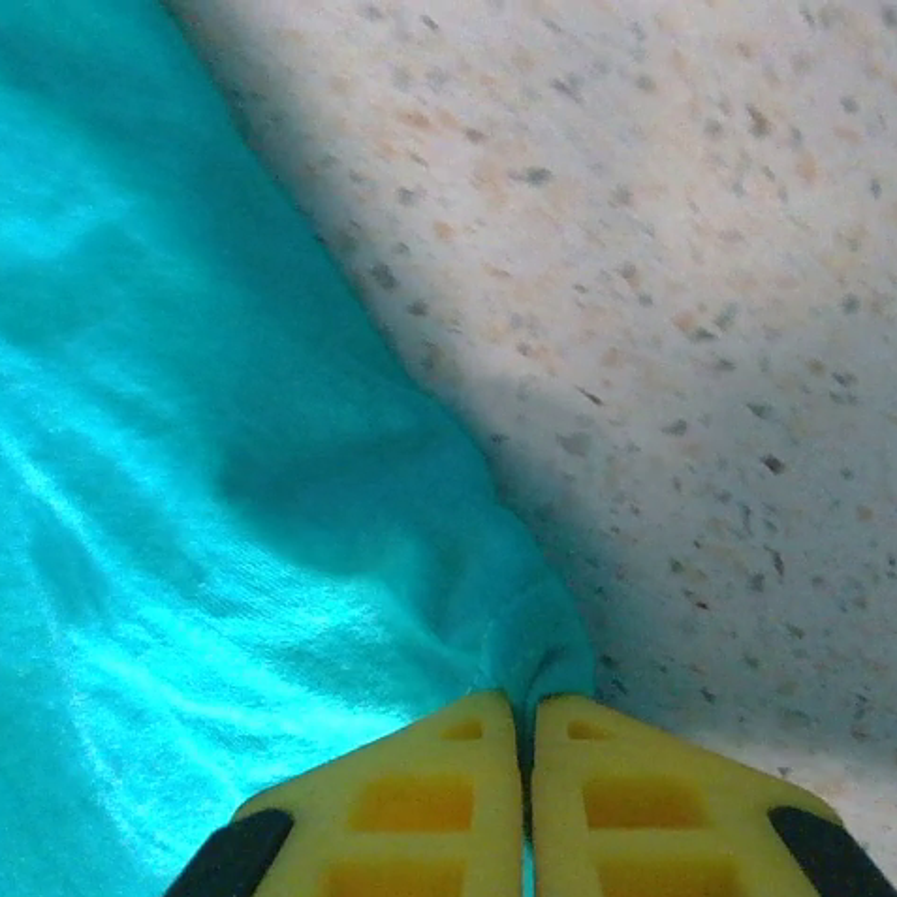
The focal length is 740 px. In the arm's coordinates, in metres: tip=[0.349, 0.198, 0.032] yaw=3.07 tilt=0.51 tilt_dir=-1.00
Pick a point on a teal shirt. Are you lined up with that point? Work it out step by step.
Teal shirt: at (140, 471)
Where the gripper would land: (568, 678)
Offset right in the image ≈ -0.067 m
Offset up in the image ≈ 0.032 m
Image right, in the arm's axes = (cos(yaw), sin(yaw)) = (cos(3.07), sin(3.07)) = (-0.997, 0.072)
Image up, in the arm's axes = (-sin(yaw), cos(yaw)) = (-0.072, -0.997)
Move = offset right · image right + offset up · image up = -0.067 · (-0.997, 0.072) + 0.032 · (-0.072, -0.997) = (0.064, -0.037) m
Goal = tip + move = (0.349, 0.198) + (0.064, -0.037) = (0.413, 0.161) m
Distance to move = √(0.064² + (-0.037)²) = 0.074 m
Lined up (within 0.02 m)? 0.074 ≥ 0.02, so no
